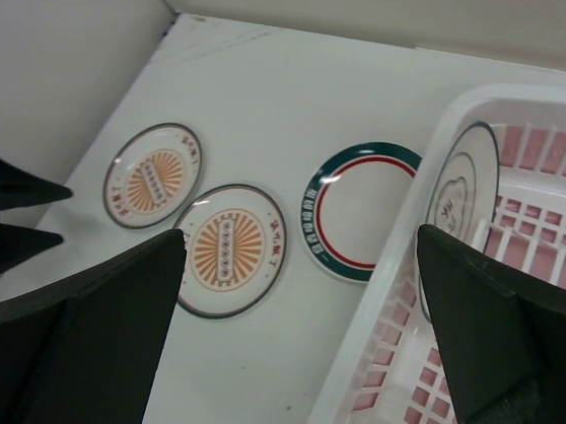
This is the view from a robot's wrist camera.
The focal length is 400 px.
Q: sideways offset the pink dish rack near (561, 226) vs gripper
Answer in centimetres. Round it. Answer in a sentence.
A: For the fingers to line up with the pink dish rack, the hand should shift 26 cm to the right.
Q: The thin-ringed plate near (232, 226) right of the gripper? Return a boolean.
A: false
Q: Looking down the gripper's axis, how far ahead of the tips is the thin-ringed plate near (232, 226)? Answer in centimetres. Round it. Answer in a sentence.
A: Projected onto the approach axis, the distance from the fingertips to the thin-ringed plate near (232, 226) comes to 22 cm.
